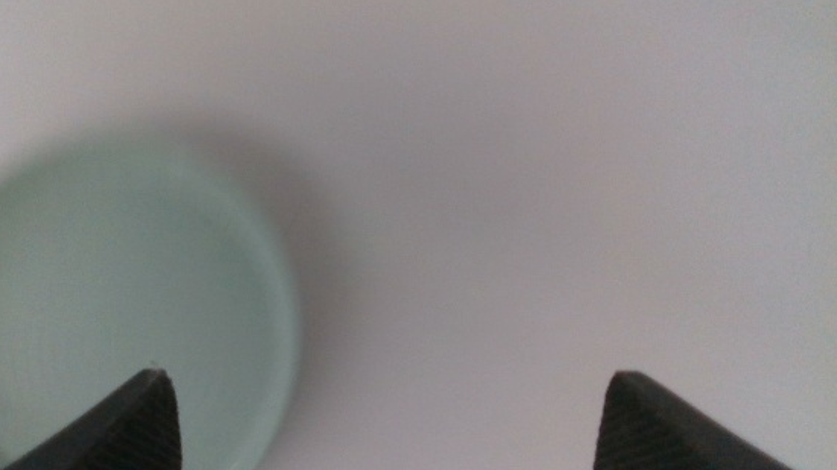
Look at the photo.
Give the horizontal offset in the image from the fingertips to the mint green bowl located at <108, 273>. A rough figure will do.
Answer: Just about 13 cm to the left.
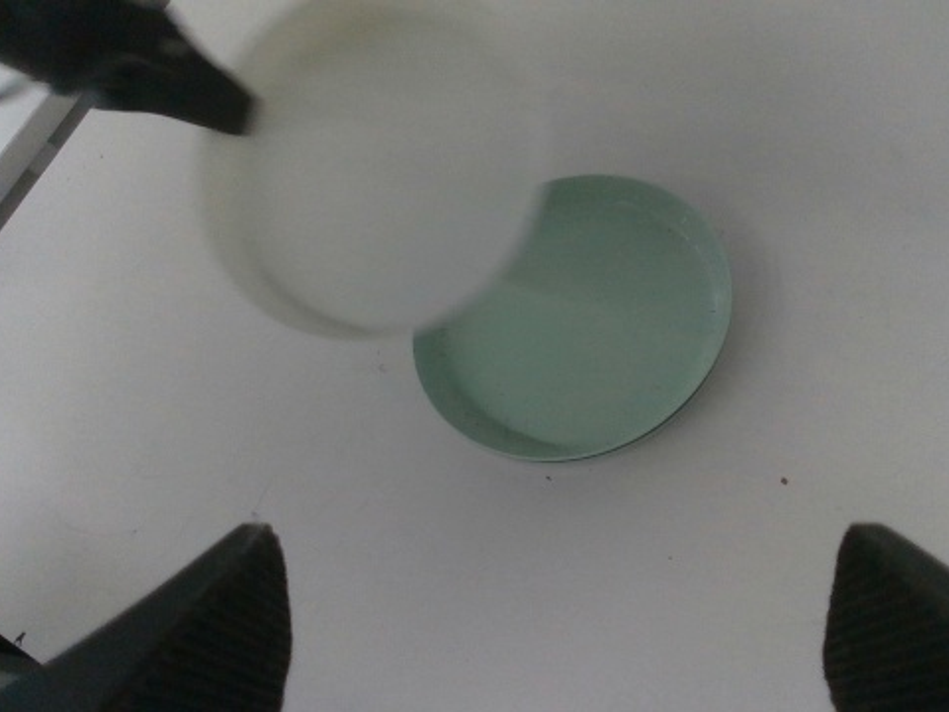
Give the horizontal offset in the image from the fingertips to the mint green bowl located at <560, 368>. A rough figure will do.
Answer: Just about 2 cm to the right.
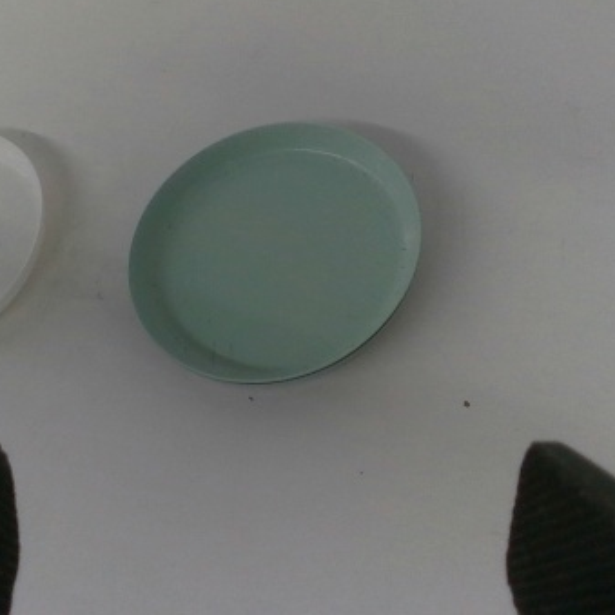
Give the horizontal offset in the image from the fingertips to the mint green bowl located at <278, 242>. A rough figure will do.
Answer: Just about 3 cm to the right.
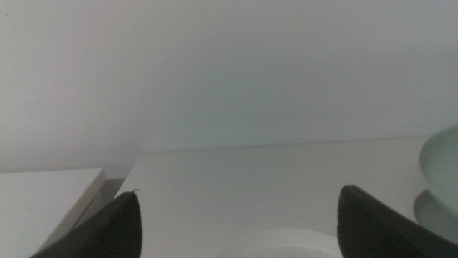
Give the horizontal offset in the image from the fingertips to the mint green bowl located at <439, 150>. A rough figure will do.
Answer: Just about 29 cm to the right.
